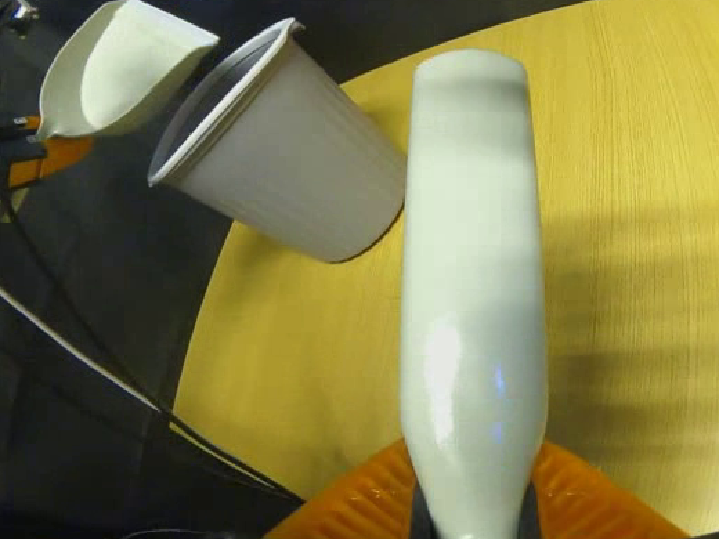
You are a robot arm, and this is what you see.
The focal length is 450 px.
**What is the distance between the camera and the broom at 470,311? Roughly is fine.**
10 cm

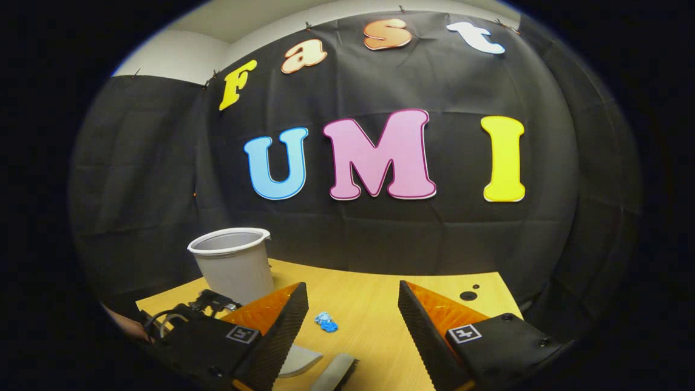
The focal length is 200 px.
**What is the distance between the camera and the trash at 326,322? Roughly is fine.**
34 cm

